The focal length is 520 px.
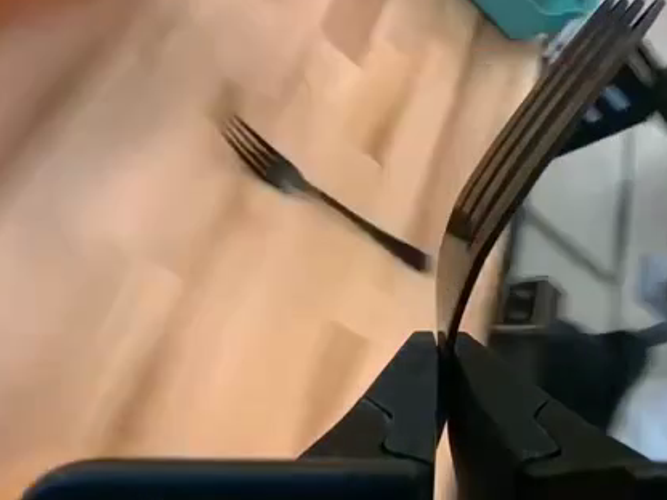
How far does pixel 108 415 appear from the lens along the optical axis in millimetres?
258

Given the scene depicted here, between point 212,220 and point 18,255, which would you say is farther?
point 212,220

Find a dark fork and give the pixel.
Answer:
(533, 129)

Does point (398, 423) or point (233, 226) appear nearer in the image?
point (398, 423)

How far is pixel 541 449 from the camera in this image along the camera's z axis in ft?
0.19

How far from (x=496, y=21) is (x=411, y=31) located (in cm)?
11.6

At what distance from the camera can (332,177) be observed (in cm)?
36.1

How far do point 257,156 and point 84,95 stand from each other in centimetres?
9.6

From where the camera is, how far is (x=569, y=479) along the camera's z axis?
0.150ft

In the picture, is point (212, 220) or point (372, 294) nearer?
point (212, 220)

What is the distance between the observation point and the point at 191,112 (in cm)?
31.8

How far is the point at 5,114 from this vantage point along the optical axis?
268mm

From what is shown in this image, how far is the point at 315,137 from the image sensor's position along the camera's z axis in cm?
36.0

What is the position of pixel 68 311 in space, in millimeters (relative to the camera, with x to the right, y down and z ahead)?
(-124, 30, 260)

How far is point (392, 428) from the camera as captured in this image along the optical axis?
0.06 m

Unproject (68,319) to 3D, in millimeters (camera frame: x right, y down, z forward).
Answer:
(-124, 33, 260)

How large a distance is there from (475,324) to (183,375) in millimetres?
224
